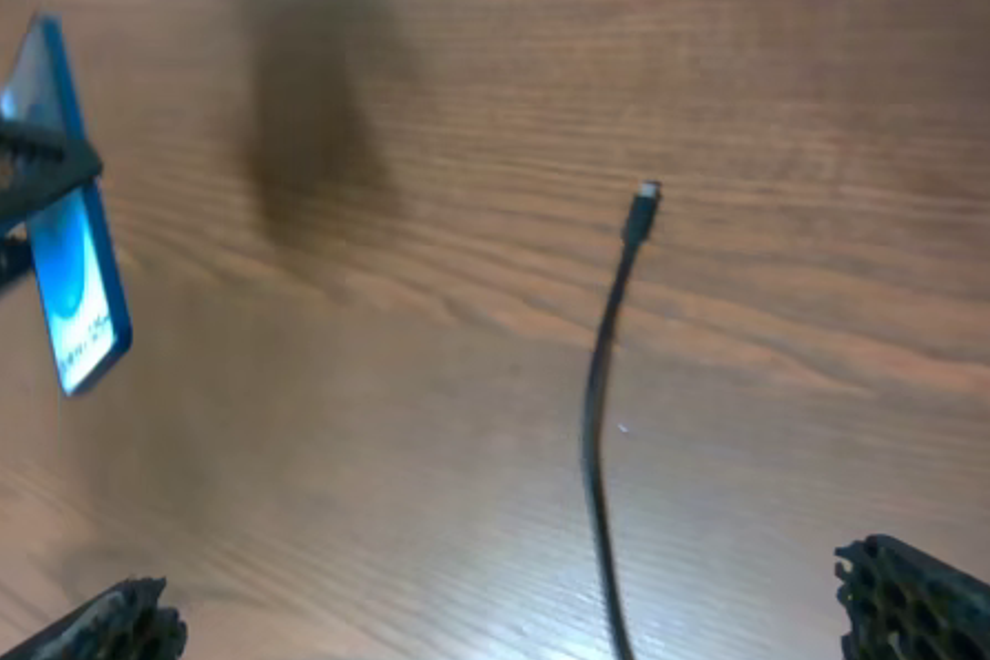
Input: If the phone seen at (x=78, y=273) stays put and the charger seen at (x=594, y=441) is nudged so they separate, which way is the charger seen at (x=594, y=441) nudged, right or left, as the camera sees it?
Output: Right.
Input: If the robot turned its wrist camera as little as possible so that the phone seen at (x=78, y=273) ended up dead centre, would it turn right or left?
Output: Left.
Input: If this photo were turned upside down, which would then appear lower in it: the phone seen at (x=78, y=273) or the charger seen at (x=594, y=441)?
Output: The phone.
